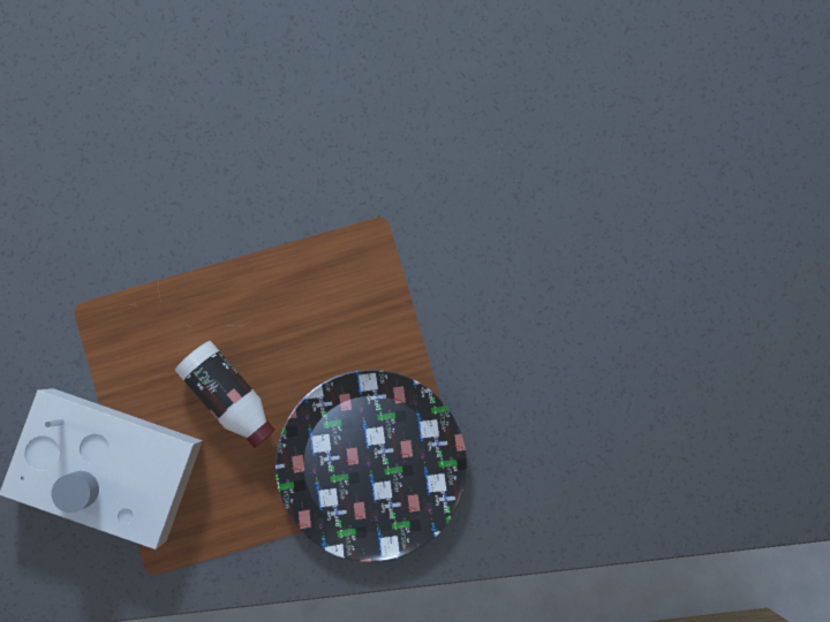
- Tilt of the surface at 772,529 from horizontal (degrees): 0 degrees
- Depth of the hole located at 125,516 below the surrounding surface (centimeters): 0.4 centimetres
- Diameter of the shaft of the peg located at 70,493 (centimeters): 3.9 centimetres
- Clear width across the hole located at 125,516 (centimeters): 1.6 centimetres
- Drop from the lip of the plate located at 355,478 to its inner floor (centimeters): 1.3 centimetres
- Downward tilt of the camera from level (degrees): 87 degrees
